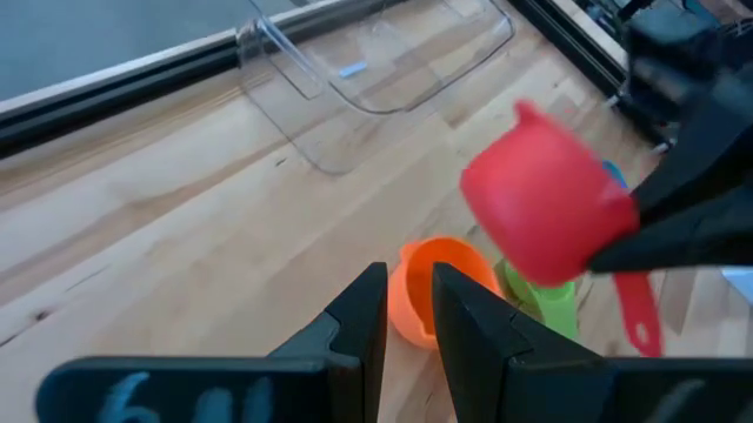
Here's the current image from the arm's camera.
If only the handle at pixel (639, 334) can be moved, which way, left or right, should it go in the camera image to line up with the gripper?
Left.
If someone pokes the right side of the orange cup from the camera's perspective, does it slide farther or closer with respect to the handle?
Farther.
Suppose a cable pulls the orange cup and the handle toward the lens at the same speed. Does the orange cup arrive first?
No.
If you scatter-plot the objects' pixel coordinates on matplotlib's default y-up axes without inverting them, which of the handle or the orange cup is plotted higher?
The handle.
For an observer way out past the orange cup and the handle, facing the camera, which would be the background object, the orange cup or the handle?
The handle.
